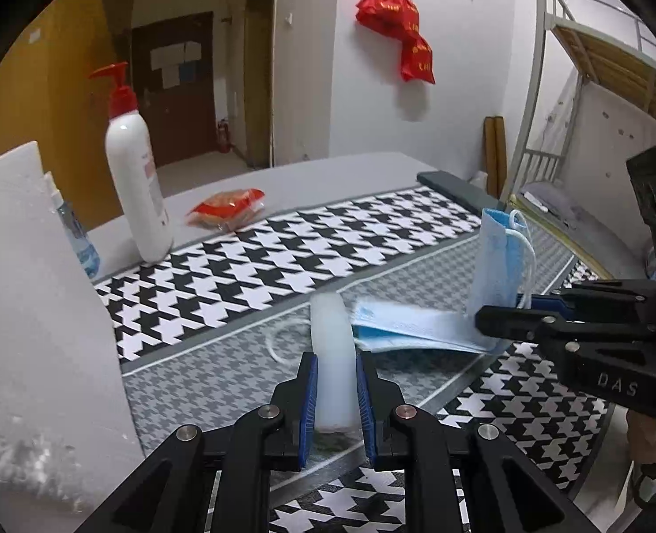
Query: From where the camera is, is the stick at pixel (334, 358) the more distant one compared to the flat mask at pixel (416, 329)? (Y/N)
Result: N
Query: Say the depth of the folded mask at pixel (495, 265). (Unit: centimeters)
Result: 12.4 centimeters
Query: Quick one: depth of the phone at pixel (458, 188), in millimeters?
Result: 367 millimeters
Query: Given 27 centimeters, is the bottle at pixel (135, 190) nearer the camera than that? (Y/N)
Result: Y
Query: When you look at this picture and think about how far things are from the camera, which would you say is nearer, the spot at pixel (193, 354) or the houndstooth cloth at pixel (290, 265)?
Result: The spot at pixel (193, 354)
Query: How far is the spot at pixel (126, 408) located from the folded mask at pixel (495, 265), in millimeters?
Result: 230 millimeters
